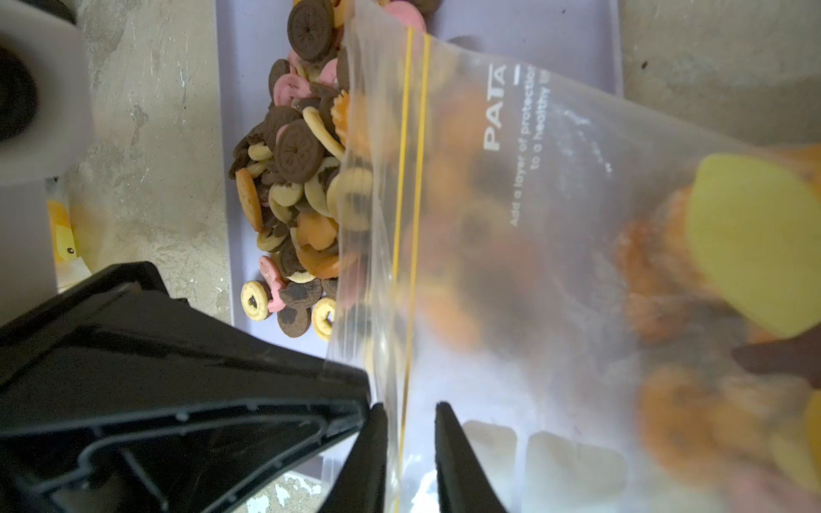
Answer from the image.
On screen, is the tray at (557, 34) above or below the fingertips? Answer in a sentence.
In the 2D image, the tray at (557, 34) is above the fingertips.
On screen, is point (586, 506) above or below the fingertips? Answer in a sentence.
In the image, point (586, 506) is below the fingertips.
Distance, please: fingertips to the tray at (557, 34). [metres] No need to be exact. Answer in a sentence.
The tray at (557, 34) lies roughly 0.18 metres from the fingertips.
